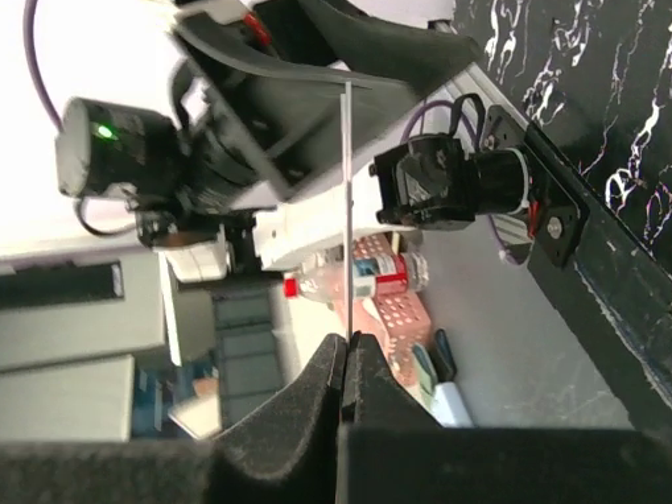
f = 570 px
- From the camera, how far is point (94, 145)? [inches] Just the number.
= 12.9
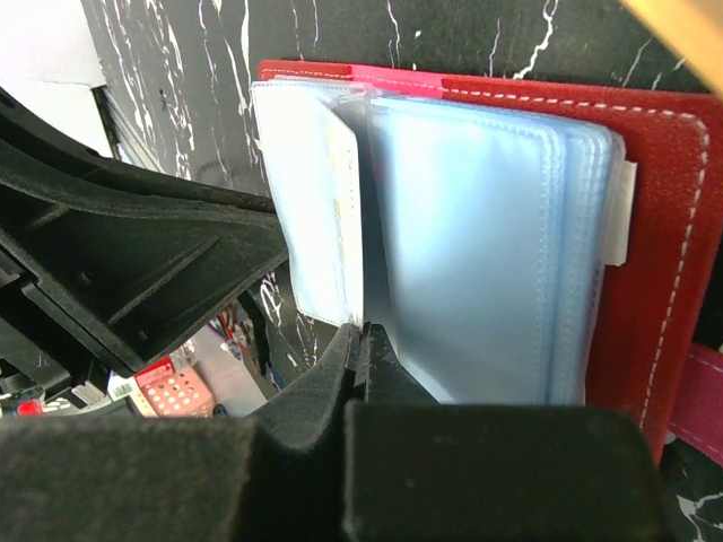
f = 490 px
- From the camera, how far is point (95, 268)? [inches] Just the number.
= 6.8
